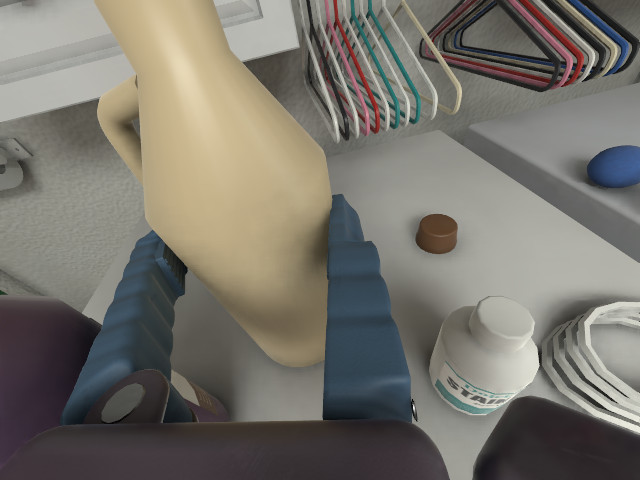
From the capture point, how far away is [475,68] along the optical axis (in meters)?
0.484

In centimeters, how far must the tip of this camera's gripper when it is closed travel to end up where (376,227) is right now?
19.2

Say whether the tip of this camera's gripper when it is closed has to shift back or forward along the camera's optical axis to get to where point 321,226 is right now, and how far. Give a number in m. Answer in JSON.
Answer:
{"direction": "back", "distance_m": 0.041}

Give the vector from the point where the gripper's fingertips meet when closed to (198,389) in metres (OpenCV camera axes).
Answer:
(-0.110, 0.141, 0.010)

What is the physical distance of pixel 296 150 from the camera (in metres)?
0.128

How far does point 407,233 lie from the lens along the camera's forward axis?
1.146 ft

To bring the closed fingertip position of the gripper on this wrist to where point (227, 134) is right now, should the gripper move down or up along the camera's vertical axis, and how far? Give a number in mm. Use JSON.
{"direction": "up", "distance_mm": 28}

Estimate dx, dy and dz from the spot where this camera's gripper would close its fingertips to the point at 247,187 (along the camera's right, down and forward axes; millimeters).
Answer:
(-44, -6, -78)

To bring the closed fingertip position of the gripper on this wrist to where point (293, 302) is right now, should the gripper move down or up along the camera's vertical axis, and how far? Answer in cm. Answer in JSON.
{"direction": "down", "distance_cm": 6.1}

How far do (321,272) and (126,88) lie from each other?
0.496 feet

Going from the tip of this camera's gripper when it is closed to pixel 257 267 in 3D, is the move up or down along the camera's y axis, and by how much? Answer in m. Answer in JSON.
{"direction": "down", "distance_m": 0.033}

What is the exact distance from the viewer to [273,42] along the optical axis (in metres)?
0.349

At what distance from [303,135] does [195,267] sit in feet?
0.320

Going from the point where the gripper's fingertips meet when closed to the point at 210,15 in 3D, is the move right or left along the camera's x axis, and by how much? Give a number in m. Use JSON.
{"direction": "left", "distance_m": 0.055}

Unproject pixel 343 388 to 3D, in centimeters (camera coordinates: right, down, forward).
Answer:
(0.6, 3.7, 6.1)

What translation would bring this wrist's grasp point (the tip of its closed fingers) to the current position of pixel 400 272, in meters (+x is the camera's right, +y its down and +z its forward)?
(0.089, 0.058, 0.112)

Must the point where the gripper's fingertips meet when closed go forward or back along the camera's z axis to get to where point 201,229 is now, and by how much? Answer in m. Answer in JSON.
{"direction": "back", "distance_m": 0.076}

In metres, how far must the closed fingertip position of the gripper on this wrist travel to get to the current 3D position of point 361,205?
0.232

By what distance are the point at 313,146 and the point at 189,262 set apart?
0.098 m

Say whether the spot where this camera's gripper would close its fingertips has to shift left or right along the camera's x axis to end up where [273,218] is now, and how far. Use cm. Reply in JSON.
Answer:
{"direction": "left", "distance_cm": 3.3}
